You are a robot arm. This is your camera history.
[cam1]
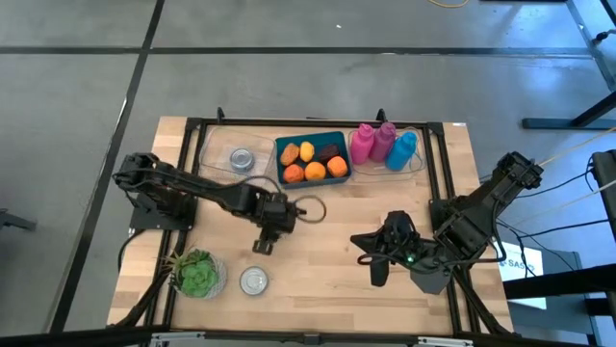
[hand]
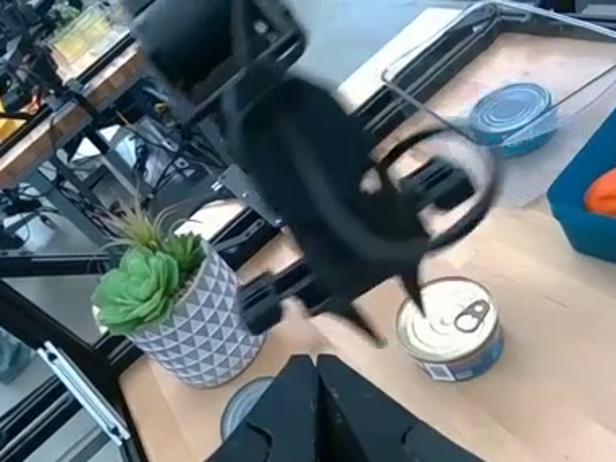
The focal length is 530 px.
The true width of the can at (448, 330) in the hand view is 81 mm.
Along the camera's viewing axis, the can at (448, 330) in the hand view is 433 mm out.
